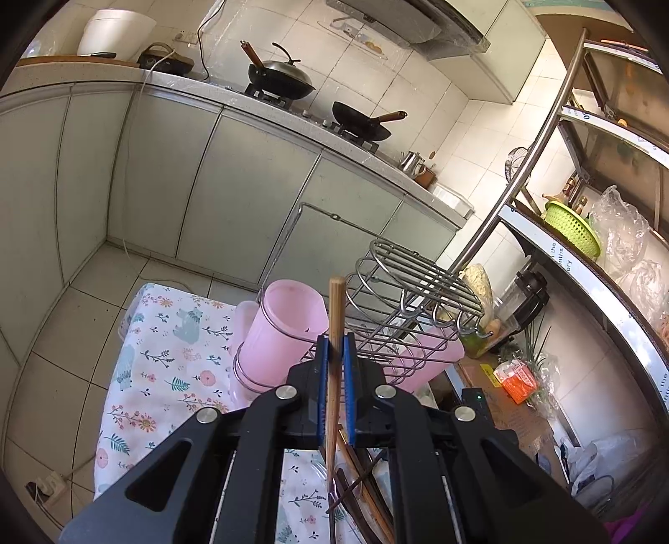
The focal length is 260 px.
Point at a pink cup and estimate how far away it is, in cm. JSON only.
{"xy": [293, 306], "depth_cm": 22.0}
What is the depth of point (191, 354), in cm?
28.4
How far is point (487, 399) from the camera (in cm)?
48.5
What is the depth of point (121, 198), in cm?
72.9
